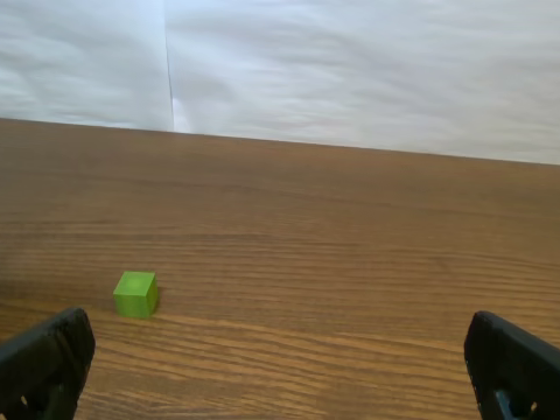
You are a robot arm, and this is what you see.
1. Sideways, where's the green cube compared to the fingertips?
left 11.7 centimetres
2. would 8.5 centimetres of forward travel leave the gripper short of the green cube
yep
